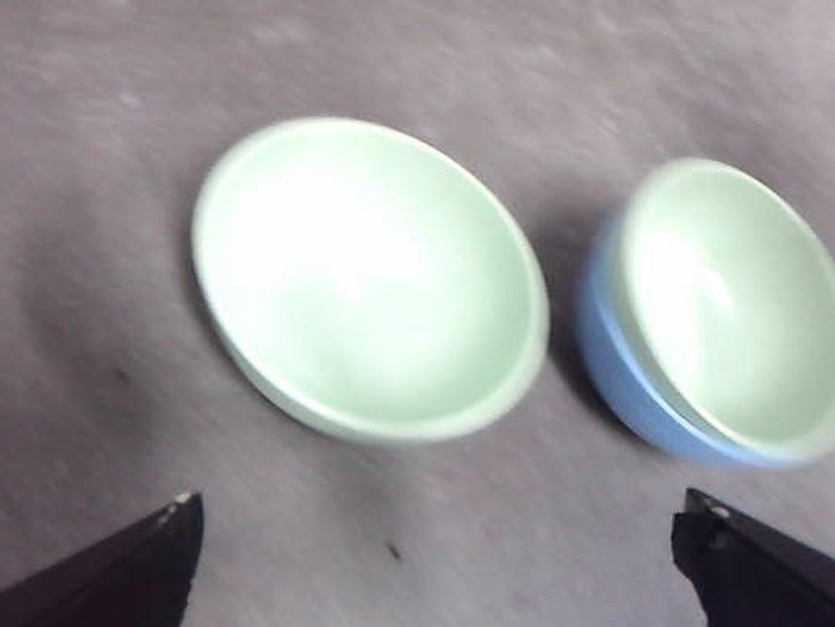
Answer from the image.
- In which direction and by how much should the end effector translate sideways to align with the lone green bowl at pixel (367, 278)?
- Left: 3.5cm.
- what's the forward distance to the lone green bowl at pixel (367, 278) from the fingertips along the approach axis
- 21.0cm.
